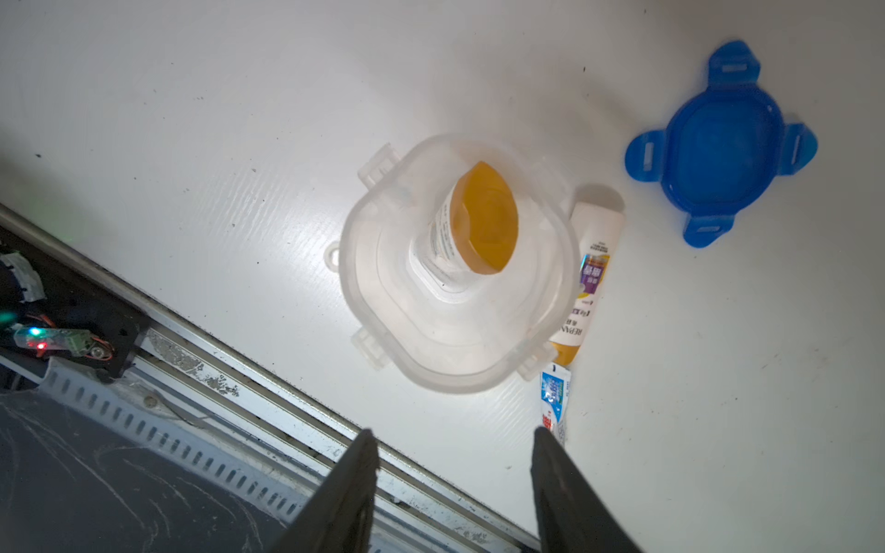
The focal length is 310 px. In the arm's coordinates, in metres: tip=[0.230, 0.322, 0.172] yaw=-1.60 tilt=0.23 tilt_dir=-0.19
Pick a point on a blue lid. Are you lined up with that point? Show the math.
Blue lid: at (720, 152)
Going straight down, the gripper lands at: (444, 288)
Error right in the image ≈ 0.204 m
Error up in the image ≈ 0.097 m
Image right, in the arm's axes = (cos(yaw), sin(yaw)) = (cos(-1.60), sin(-1.60)) = (-0.029, -1.000)
Image up, in the arm's axes = (-sin(yaw), cos(yaw)) = (1.000, -0.029)
Move = error right · image right + error up · image up = 0.204 · (-0.029, -1.000) + 0.097 · (1.000, -0.029) = (0.091, -0.207) m
New position = tip + move = (0.230, 0.322) + (0.091, -0.207) = (0.321, 0.115) m
Length of the move = √(0.091² + (-0.207)²) = 0.226 m
Lined up (within 0.02 m)? 0.226 ≥ 0.02, so no
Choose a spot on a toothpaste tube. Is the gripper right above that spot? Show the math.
Toothpaste tube: at (554, 375)
Going straight down, the gripper lands at: (444, 288)
Error right in the image ≈ 0.096 m
Error up in the image ≈ -0.074 m
Image right, in the arm's axes = (cos(yaw), sin(yaw)) = (cos(-1.60), sin(-1.60)) = (-0.029, -1.000)
Image up, in the arm's axes = (-sin(yaw), cos(yaw)) = (1.000, -0.029)
Move = error right · image right + error up · image up = 0.096 · (-0.029, -1.000) + (-0.074) · (1.000, -0.029) = (-0.077, -0.094) m
New position = tip + move = (0.230, 0.322) + (-0.077, -0.094) = (0.153, 0.228) m
Length of the move = √((-0.077)² + (-0.094)²) = 0.122 m
Lined up (within 0.02 m)? 0.122 ≥ 0.02, so no
